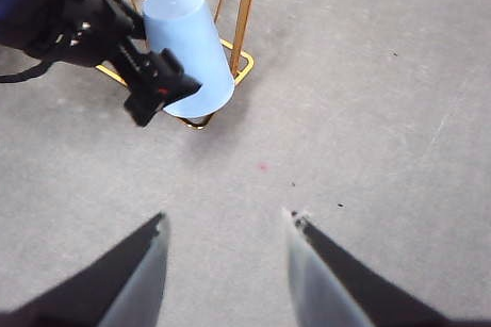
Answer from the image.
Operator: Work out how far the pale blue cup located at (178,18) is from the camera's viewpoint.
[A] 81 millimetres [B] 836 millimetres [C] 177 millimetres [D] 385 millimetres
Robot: D
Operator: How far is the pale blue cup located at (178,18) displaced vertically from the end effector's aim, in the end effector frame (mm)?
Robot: up 18 millimetres
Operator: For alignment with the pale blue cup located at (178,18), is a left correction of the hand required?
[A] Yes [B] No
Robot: A
